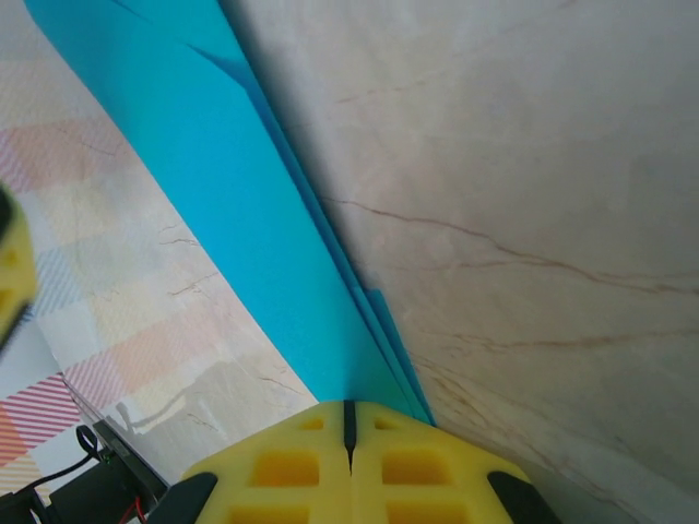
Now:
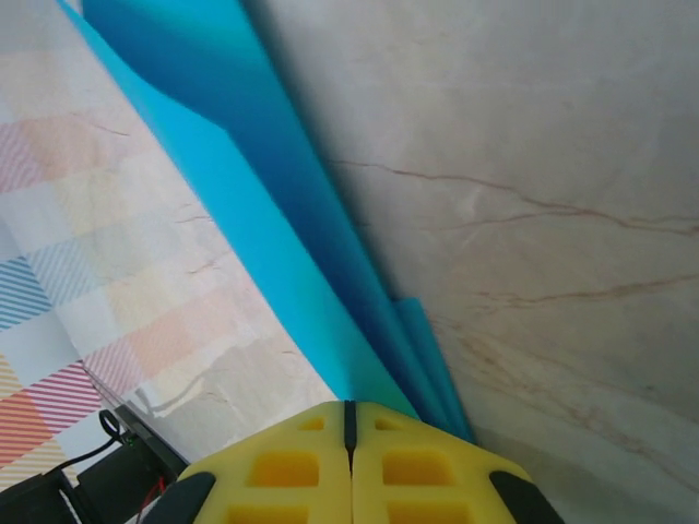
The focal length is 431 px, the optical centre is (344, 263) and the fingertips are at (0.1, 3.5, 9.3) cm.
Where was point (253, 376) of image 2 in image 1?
[232, 398]
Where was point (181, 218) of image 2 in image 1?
[165, 240]
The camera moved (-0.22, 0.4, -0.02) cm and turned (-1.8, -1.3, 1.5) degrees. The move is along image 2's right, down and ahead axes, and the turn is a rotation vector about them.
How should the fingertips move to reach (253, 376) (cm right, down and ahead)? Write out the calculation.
Same point in image 1: (232, 398)
Lens distortion: small, but the point shifts too little to triangulate reliably
Estimated depth ≈ 15.3 cm
Right of the camera = (x − centre x) × depth ÷ focal length = (253 − 344) × 15.3 ÷ 431 = -3.2 cm
Down from the camera = (y − centre y) × depth ÷ focal length = (376 − 263) × 15.3 ÷ 431 = 4.0 cm
From the fingertips = (right, down, depth) − fingertips = (-3.2, 4.0, 15.3) − (0.1, 3.5, 9.3) = (-3.3, 0.5, 6.0) cm
If I closed now, would that point be between the fingertips? no
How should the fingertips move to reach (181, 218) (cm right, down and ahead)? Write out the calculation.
Same point in image 1: (165, 240)
Lens distortion: small
With the camera's turn undone = (165, 240) rotated by (1.8, 1.3, -1.5) degrees = (175, 231)
Disparity in y = 231 − 218 = 13 px
Pixels from centre = 231 − 263 = -32 px
Depth = (focal length × move down − pixels from centre × move ahead) ÷ disparity = (431 × 0.4 − (-32) × (-0.02)) ÷ 13 = (172.4 − 0.64) ÷ 13 = 171.76 ÷ 13 = 13.2 cm
Right of the camera = (x − centre x) × depth ÷ focal length = (181 − 344) × 13.2 ÷ 431 = -5.0 cm
Down from the camera = (y − centre y) × depth ÷ focal length = (218 − 263) × 13.2 ÷ 431 = -1.4 cm
From the fingertips = (right, down, depth) − fingertips = (-5.0, -1.4, 13.2) − (0.1, 3.5, 9.3) = (-5.1, -4.9, 3.9) cm
If I closed now, would that point be between the fingertips? no
